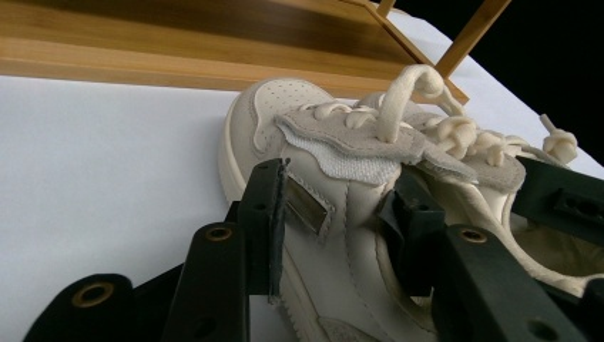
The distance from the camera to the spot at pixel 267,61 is 24.3 cm.
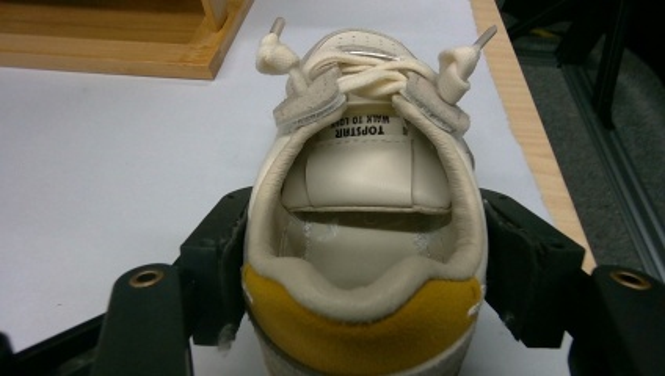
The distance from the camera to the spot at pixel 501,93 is 18.9 cm.
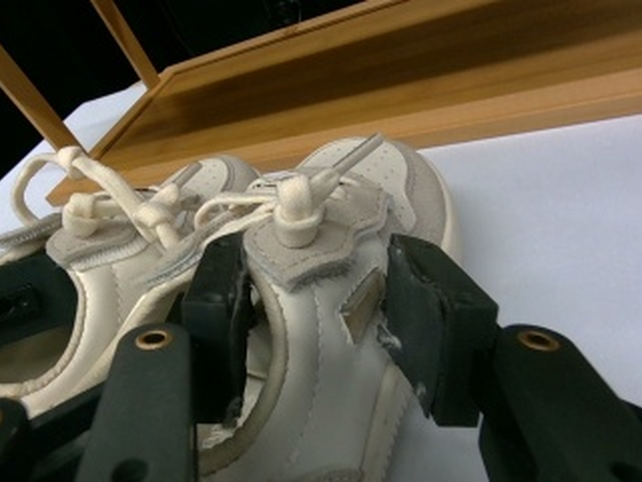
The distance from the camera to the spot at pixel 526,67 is 23.7 cm.
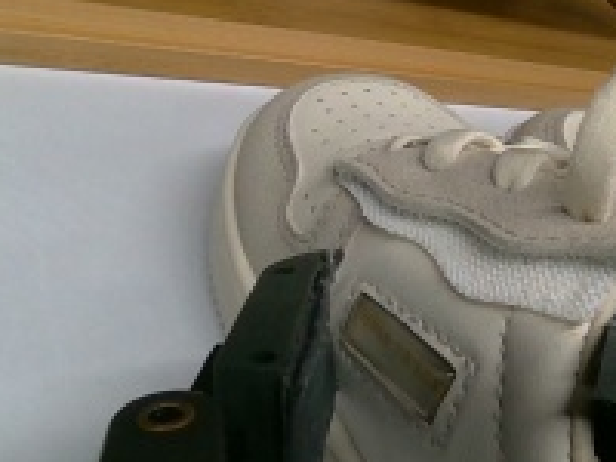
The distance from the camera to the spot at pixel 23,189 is 15.8 cm.
